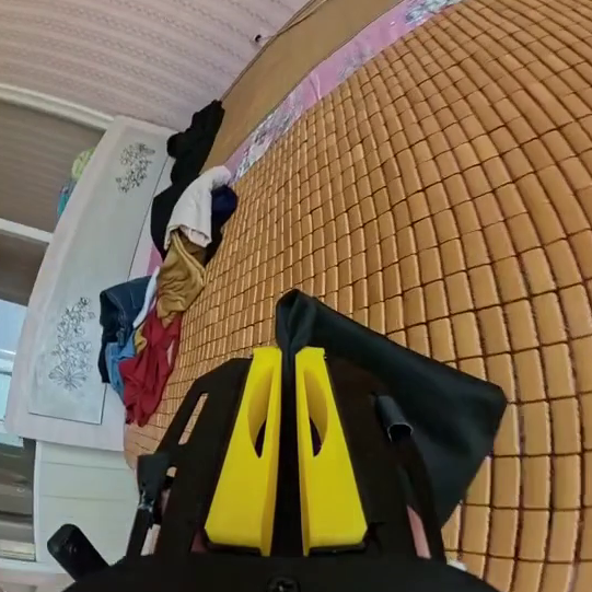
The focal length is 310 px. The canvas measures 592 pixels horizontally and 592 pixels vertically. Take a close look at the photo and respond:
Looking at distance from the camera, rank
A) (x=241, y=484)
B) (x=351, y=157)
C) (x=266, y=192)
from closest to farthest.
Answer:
1. (x=241, y=484)
2. (x=351, y=157)
3. (x=266, y=192)

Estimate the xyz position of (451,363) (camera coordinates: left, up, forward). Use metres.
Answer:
(-0.117, -0.047, 0.209)

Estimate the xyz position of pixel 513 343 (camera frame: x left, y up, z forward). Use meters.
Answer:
(-0.150, -0.027, 0.178)

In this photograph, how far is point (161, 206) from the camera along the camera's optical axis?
0.779 m

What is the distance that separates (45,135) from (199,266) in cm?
160.9

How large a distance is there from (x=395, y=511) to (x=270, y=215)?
505 mm

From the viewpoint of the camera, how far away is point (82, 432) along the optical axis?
0.876 metres

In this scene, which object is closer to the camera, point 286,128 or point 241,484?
point 241,484

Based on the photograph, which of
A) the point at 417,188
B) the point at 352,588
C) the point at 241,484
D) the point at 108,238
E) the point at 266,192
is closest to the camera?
the point at 352,588

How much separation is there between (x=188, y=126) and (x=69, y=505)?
1.899 m

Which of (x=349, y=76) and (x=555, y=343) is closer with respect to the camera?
(x=555, y=343)

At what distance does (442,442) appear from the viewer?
0.174 metres

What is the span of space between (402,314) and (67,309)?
120.6cm

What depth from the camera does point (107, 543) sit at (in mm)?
836

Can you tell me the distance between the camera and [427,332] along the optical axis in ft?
0.769

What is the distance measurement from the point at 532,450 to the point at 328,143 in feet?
1.486

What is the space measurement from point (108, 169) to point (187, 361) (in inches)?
46.75

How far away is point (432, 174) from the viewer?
0.919ft

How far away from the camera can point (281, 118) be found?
64.5 cm

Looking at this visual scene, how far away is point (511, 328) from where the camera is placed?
0.183 meters

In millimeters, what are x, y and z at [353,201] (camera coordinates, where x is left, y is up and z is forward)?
(-69, 114, 361)

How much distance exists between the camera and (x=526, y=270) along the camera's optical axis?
187 millimetres

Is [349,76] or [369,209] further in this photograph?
[349,76]
